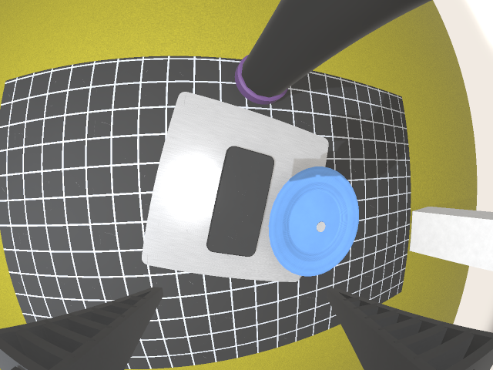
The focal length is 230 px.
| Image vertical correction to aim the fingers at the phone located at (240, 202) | up |
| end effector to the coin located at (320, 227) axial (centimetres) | 29.7 |
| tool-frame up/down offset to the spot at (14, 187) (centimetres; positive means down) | -4.0 |
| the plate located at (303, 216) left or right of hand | right |
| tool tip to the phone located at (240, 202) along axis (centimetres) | 25.0 |
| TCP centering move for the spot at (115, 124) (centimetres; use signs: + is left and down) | [+19.0, -13.2] |
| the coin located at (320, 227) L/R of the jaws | right |
